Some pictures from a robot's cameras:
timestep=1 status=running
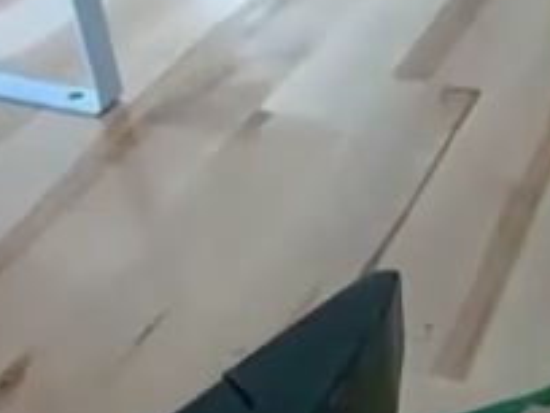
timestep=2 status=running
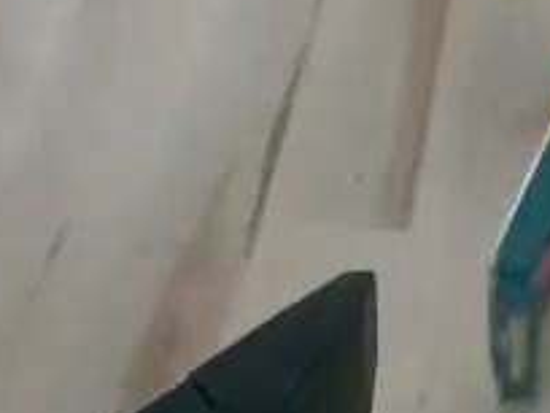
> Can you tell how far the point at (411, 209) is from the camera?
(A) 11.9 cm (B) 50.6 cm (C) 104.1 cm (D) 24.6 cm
D
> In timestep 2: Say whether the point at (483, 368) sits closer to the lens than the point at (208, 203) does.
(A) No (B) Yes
B
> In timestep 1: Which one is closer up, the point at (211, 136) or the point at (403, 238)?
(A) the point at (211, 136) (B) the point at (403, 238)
B
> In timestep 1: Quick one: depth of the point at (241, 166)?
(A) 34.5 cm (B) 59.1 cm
A
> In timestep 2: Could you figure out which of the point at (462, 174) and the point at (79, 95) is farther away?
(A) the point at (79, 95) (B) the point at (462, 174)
A
